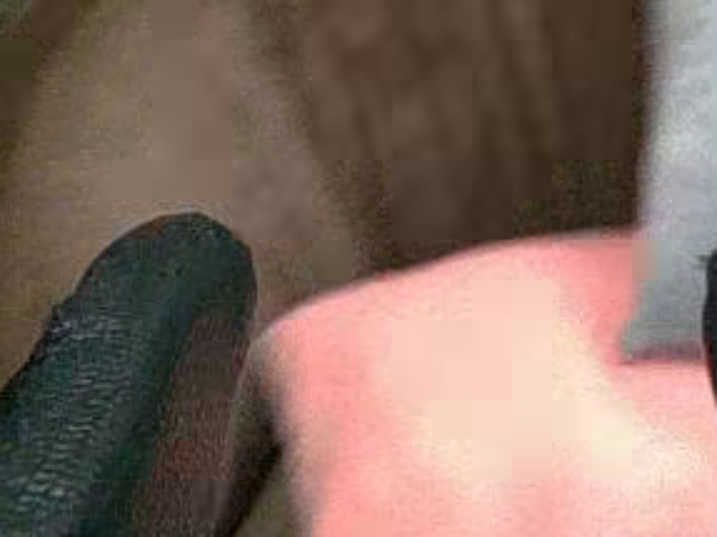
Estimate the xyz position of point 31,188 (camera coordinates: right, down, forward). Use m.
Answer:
(-0.188, -0.046, 0.595)

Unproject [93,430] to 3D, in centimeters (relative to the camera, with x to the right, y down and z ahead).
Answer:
(-1.7, 1.0, 6.7)

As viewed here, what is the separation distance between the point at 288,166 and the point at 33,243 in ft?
0.65

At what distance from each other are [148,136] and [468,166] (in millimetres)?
238

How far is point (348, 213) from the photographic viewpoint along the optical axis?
743 millimetres

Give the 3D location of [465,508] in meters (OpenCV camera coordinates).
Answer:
(0.052, 0.116, 0.503)

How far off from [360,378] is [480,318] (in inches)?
3.03

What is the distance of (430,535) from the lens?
0.50m

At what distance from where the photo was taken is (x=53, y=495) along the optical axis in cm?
6.4

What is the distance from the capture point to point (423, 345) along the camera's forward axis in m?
0.58

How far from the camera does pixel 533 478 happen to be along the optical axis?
1.670ft

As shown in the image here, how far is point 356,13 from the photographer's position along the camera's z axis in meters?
0.73

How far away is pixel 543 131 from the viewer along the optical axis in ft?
2.49

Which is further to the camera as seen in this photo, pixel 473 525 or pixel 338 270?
pixel 338 270

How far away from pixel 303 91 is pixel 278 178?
6.6 centimetres

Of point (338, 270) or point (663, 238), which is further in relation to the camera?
point (338, 270)

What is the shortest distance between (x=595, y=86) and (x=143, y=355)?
2.373 feet

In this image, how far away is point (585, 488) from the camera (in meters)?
0.51

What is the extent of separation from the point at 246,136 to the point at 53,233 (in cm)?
16.2

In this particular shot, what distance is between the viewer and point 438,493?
510mm

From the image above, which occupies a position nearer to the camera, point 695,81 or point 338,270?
point 695,81
